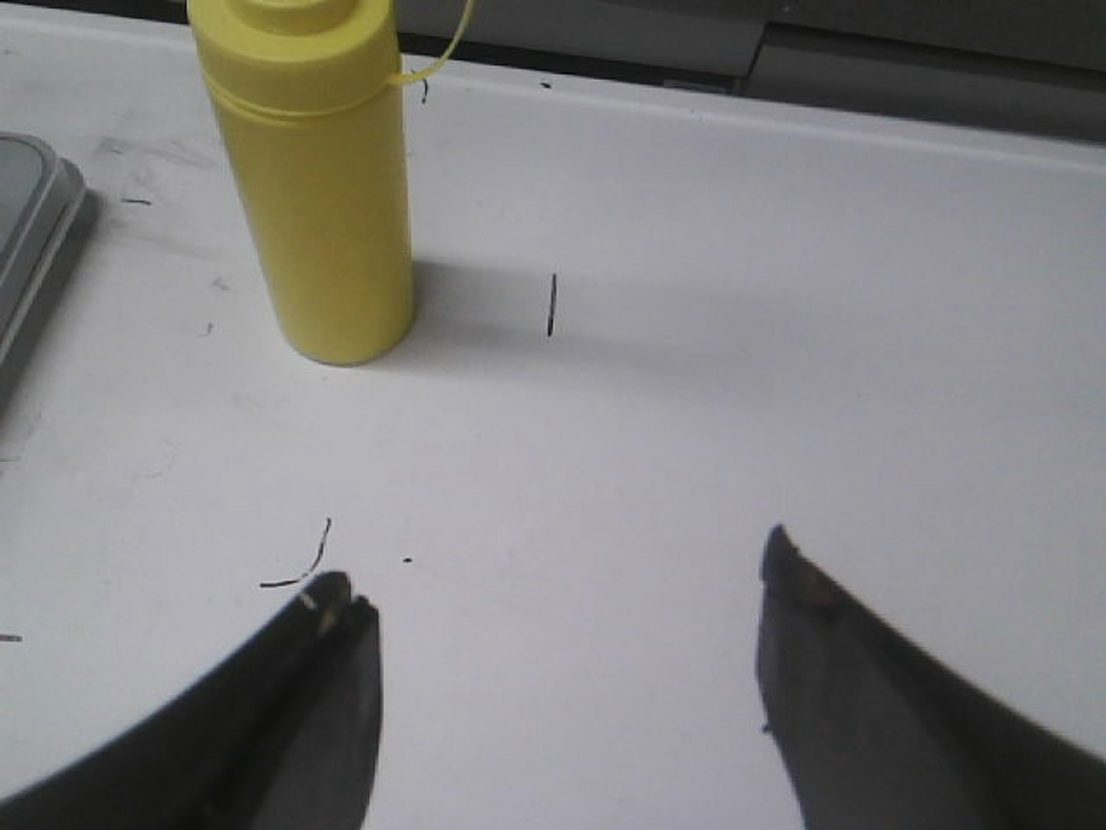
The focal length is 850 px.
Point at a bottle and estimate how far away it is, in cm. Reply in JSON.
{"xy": [301, 76], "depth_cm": 25.2}
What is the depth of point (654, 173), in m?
0.468
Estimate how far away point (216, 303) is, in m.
0.394
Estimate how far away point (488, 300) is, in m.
0.413
